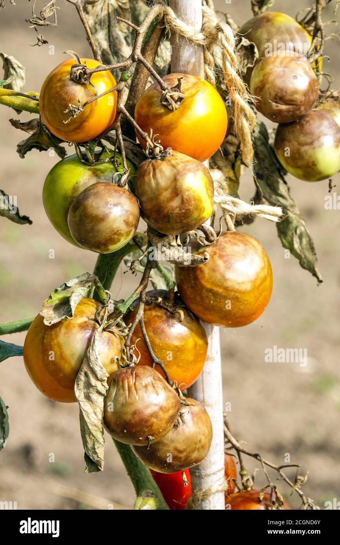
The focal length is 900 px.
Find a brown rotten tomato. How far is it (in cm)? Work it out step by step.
Pixel: (66, 351)
Endpoints: (33, 380), (100, 306)
Span in the image = sqrt((100 - 33)**2 + (380 - 306)**2) = 100 px
True span ~ 6.6 cm
Distance = focal length * true span / span in the image = 900 * 6.6 / 100 = 59.4 cm
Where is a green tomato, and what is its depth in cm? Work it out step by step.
Pixel: (73, 186)
Endpoints: (47, 213), (119, 153)
Span in the image = sqrt((119 - 47)**2 + (213 - 153)**2) = 94 px
True span ~ 6.3 cm
Distance = focal length * true span / span in the image = 900 * 6.3 / 94 = 60.3 cm
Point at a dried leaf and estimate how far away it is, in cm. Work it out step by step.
Pixel: (282, 199)
Endpoints: (255, 126), (318, 282)
Span in the image = sqrt((318 - 255)**2 + (282 - 126)**2) = 168 px
True span ~ 13.0 cm
Distance = focal length * true span / span in the image = 900 * 13.0 / 168 = 69.6 cm
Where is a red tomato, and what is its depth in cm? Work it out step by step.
Pixel: (173, 488)
Endpoints: (151, 469), (185, 504)
Span in the image = sqrt((185 - 151)**2 + (504 - 469)**2) = 49 px
True span ~ 4.1 cm
Distance = focal length * true span / span in the image = 900 * 4.1 / 49 = 75.3 cm
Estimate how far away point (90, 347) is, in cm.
58.5
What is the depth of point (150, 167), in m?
0.566
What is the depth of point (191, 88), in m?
0.595
